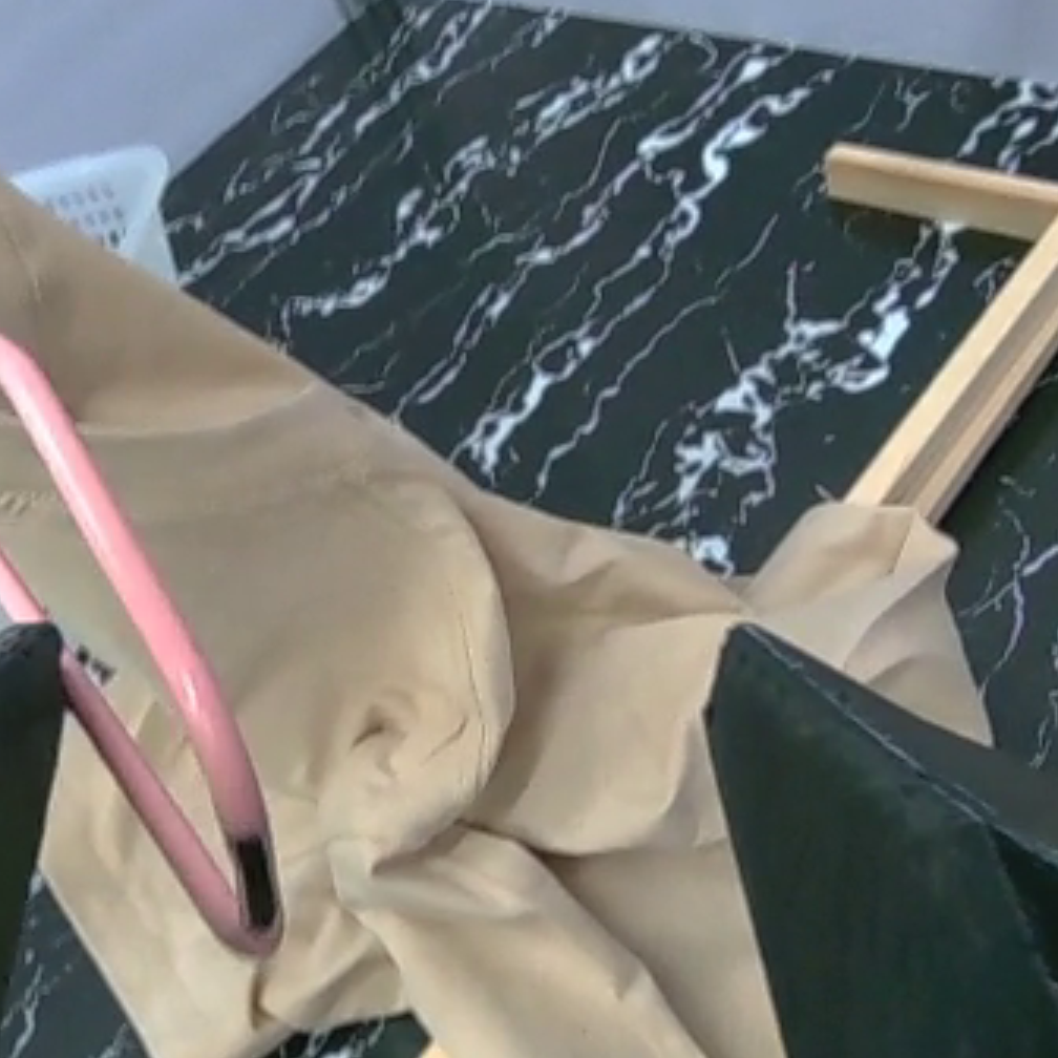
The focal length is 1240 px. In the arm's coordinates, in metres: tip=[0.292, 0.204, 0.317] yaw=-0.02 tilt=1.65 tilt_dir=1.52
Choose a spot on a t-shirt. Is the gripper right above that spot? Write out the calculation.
T-shirt: pixel (442, 662)
Spot straight below the gripper: below the image
Offset right in the image ≈ -0.043 m
Offset up in the image ≈ 0.120 m
Image right, in the arm's axes = (cos(yaw), sin(yaw)) = (cos(-0.02), sin(-0.02)) = (1.000, -0.020)
Image up, in the arm's axes = (-sin(yaw), cos(yaw)) = (0.020, 1.000)
Move = offset right × image right + offset up × image up = -0.043 × (1.000, -0.020) + 0.120 × (0.020, 1.000) = (-0.041, 0.121) m
Target = tip + move = (0.292, 0.204) + (-0.041, 0.121) = (0.251, 0.325) m
Length of the move = √((-0.041)² + 0.121²) = 0.128 m
Lined up (within 0.02 m)? 0.128 ≥ 0.02, so no
